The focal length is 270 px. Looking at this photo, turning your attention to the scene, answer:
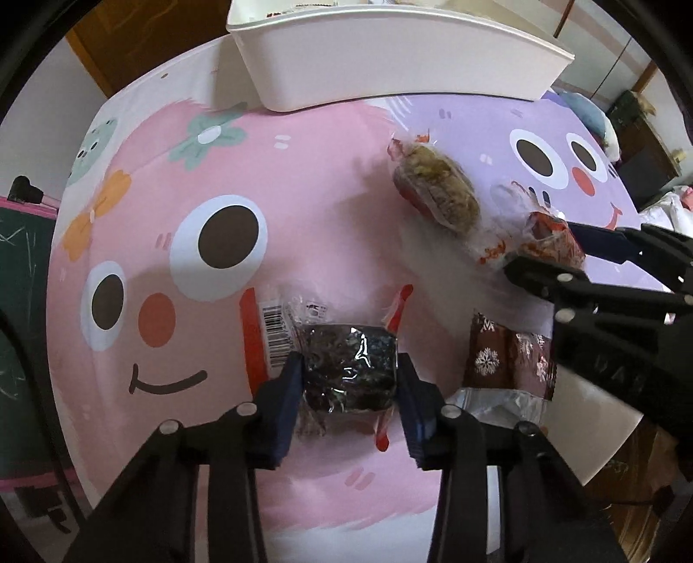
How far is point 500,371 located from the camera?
104 millimetres

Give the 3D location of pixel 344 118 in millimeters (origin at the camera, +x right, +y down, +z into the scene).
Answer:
(0, -128, 164)

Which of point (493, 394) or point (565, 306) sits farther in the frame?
point (493, 394)

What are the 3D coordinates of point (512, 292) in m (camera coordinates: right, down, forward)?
(0.098, -0.001, 0.135)

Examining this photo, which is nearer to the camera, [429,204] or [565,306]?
[565,306]

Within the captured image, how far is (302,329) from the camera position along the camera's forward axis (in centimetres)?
11.9

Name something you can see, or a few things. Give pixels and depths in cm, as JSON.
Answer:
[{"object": "brown snowflake packet", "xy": [497, 359], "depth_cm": 10.6}, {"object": "dark snack packet", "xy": [346, 368], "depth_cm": 10.7}, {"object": "desk", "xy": [328, 208], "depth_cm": 14.6}]

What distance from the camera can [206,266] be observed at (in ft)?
0.458

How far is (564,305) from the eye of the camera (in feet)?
0.258

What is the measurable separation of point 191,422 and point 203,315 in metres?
0.063

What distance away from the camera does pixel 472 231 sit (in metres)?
0.124

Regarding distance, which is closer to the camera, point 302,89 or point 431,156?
point 431,156

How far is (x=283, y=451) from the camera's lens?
7.1 centimetres

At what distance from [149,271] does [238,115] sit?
14.0 centimetres

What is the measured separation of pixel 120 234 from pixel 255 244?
0.124 m

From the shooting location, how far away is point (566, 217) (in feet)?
0.483

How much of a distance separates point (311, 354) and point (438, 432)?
61 mm

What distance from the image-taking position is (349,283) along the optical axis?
0.136 metres
